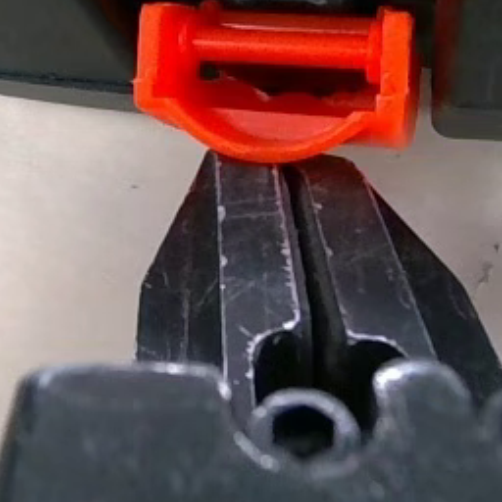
Prompt: How far is the orange latch from me, looking through this camera? Tell me briefly.
Response: 0.084 m, roughly.

Prompt: Edge to edge, how wide is the orange latch? Tell me briefly.
Response: Just about 0.015 m.

Prompt: Longest side of the orange latch — how long? Tell me briefly.
Response: Maybe 0.028 m.

